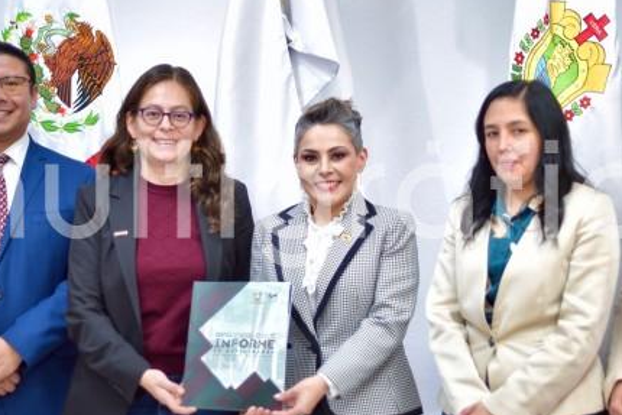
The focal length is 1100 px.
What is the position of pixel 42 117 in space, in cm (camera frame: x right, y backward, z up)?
(-93, -383, 31)

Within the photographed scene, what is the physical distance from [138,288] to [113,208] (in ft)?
0.69

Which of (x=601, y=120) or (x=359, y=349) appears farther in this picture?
(x=601, y=120)

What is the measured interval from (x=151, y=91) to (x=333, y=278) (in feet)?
2.20

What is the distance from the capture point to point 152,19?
4254 millimetres

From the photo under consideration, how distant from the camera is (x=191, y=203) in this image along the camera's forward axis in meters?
2.82

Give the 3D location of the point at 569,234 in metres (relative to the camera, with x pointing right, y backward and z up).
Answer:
(0.60, -2.56, -0.06)

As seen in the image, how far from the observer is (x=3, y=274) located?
2.91 meters

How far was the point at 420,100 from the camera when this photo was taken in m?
4.00

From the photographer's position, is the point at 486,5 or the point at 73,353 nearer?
the point at 73,353

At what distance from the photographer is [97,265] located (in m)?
2.78

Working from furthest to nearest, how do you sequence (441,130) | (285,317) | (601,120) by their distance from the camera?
(441,130)
(601,120)
(285,317)

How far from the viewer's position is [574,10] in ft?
11.0

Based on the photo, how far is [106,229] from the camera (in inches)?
109

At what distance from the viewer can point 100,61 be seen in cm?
381

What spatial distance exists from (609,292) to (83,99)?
6.66ft

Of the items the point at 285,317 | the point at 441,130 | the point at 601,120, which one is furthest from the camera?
the point at 441,130

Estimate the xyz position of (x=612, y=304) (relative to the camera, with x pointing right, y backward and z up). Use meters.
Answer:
(0.73, -2.67, -0.24)

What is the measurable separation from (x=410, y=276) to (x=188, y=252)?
1.83ft

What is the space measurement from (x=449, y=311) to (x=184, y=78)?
902 mm

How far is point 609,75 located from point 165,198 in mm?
1408

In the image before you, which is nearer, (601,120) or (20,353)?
(20,353)

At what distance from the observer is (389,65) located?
13.2 feet
